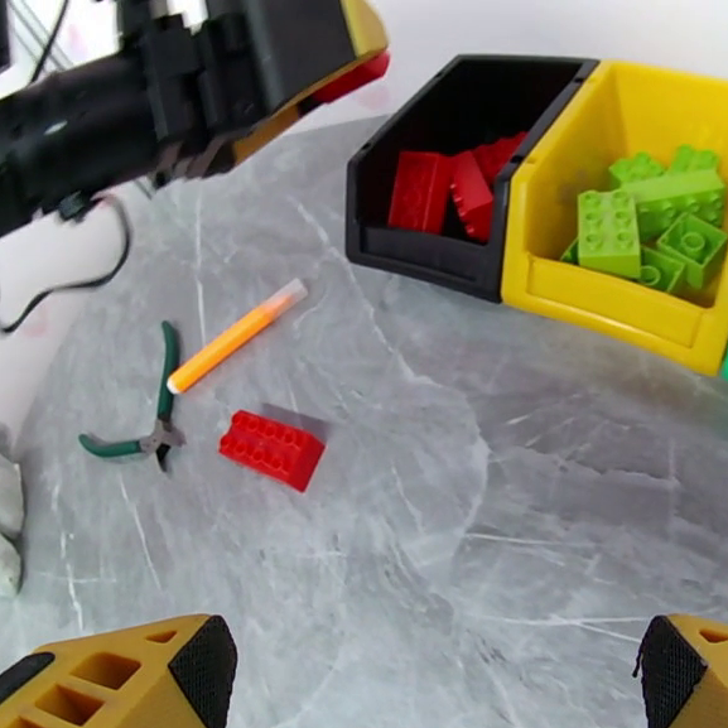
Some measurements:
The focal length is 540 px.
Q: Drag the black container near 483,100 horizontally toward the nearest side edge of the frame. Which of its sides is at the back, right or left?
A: left
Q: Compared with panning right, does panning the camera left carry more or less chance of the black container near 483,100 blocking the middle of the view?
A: less
